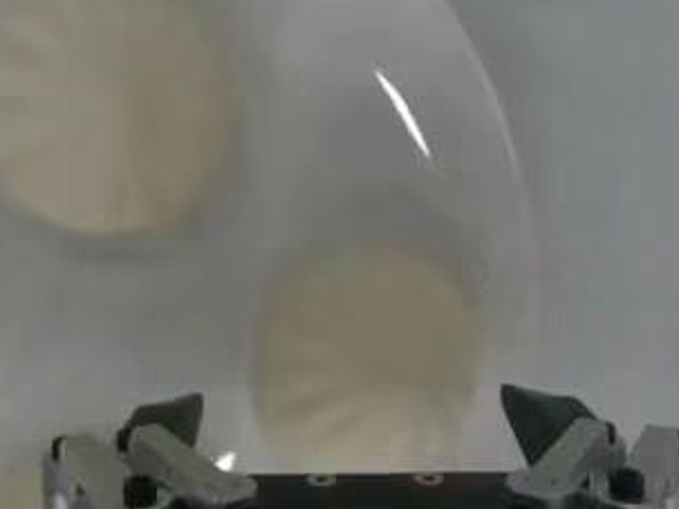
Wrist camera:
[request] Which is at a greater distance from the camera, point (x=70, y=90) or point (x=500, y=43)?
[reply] point (x=500, y=43)
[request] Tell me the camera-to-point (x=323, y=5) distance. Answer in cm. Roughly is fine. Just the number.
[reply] 24
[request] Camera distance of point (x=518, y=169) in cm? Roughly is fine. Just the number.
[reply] 26
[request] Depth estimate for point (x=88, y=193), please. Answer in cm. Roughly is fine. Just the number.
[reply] 23
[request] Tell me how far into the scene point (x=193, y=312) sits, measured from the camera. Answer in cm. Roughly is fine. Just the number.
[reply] 24
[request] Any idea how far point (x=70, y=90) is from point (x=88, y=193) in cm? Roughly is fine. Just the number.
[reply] 3
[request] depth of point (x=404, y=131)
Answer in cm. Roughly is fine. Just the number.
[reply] 26
